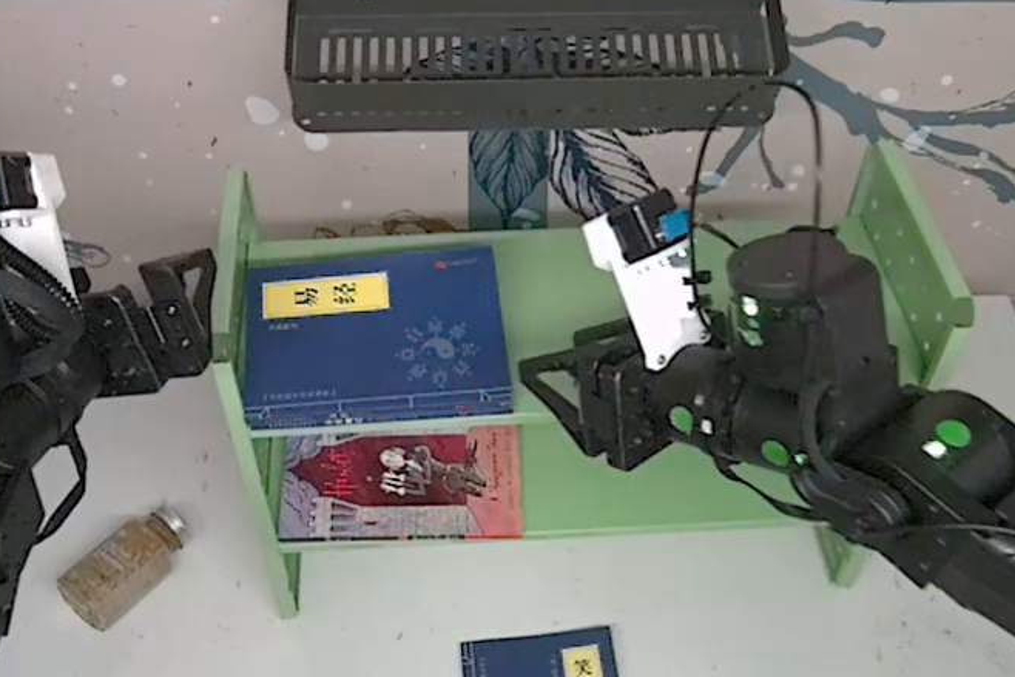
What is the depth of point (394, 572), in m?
1.017
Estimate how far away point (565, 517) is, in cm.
90.8
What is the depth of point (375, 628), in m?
0.979
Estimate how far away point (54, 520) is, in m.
0.589
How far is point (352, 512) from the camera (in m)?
0.905
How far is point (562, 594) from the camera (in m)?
1.015
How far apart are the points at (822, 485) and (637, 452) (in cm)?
12.6
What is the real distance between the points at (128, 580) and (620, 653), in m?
0.429
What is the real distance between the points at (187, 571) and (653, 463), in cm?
53.6
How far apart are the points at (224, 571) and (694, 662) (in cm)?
42.5
